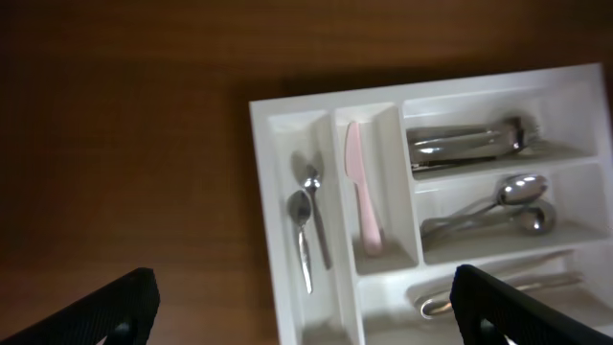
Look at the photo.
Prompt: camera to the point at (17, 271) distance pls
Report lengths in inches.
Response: 15.1 inches

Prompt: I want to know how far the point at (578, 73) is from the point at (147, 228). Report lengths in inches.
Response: 22.5 inches

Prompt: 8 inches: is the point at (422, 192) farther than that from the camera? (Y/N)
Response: Y

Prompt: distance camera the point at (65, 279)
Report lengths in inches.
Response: 15.2 inches

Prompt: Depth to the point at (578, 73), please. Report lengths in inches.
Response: 14.9 inches

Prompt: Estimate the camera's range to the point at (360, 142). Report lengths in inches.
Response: 16.2 inches

